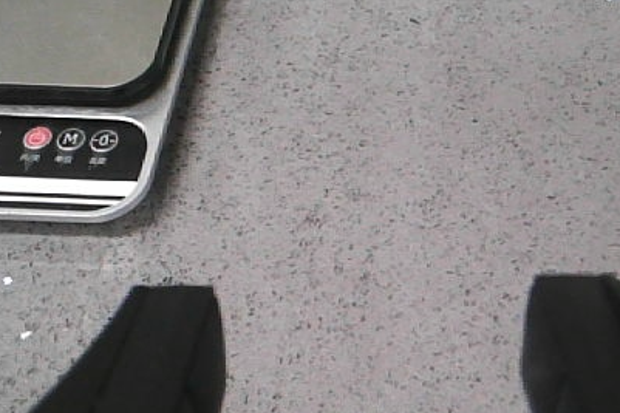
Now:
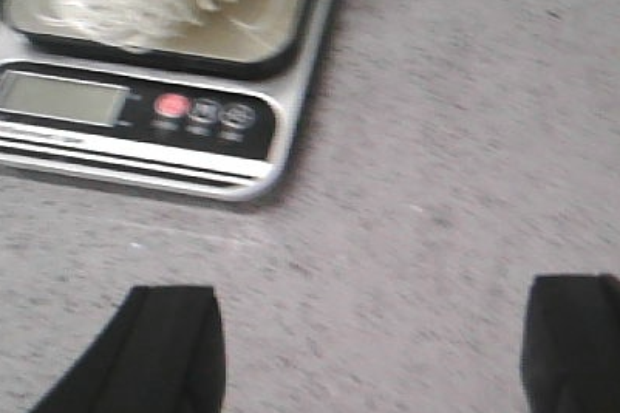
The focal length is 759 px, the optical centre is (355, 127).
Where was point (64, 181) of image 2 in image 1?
out of view
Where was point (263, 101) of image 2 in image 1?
[130, 124]
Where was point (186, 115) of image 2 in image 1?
[52, 145]
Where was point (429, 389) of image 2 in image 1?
[305, 384]
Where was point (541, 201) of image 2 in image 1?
[410, 194]
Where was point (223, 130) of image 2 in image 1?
[90, 156]
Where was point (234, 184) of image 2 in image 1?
[101, 206]
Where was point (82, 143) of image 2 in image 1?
out of view
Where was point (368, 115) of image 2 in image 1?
[241, 130]
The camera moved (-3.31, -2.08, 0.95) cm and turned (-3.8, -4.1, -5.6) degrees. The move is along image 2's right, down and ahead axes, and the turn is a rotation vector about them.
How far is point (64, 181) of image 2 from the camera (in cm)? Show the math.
In image 1: out of view, so can't triangulate
Depth by eye ≈ 33.4 cm
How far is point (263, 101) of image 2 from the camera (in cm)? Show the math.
In image 1: (130, 124)
Lens distortion: small
With the camera's turn undone = (130, 124) rotated by (3.8, 4.1, 5.6) degrees = (191, 55)
Disparity in x = 191 - 263 = -72 px
Pixels from centre = 191 - 355 = -164 px
Depth = (focal length * move right - pixels from centre * move ahead) / disparity = (759 * (-3.31) - (-164) * 0.95) / (-72) = (-2512.29 - (-155.8)) / (-72) = -2356.49 / (-72) = 32.7 cm
